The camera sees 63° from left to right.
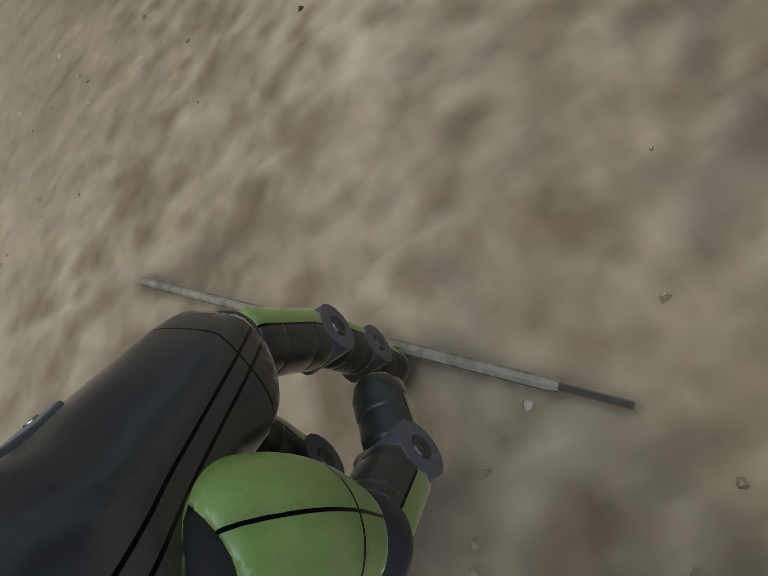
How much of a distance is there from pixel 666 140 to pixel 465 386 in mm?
103

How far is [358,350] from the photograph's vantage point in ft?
0.630

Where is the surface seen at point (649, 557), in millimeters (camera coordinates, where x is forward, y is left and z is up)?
(165, -70, -71)

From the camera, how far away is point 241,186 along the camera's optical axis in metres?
0.311

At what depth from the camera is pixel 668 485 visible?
0.553ft

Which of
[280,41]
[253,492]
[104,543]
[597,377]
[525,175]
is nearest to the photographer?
[104,543]

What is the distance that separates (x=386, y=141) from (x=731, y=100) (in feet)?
0.426

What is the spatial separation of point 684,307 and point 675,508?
5.6 centimetres

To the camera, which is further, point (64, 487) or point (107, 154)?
point (107, 154)

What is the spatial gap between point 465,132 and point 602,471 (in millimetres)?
136

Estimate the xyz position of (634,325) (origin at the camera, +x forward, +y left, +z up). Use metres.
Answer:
(0.188, -0.075, -0.011)

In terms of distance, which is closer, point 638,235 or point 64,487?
point 64,487

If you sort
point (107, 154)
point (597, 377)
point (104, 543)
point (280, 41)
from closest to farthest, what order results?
point (104, 543) → point (597, 377) → point (280, 41) → point (107, 154)

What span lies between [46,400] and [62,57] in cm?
28.8

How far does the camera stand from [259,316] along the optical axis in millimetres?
150

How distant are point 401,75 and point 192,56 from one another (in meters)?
0.167

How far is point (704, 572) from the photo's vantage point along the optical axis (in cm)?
15.8

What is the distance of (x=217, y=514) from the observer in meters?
0.092

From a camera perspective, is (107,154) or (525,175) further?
(107,154)

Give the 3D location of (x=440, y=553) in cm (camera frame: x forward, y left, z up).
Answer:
(19.5, -1.8, -8.3)

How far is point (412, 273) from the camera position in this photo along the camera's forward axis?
23.8 centimetres

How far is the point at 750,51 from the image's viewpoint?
19.7 centimetres

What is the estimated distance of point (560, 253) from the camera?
0.683 feet
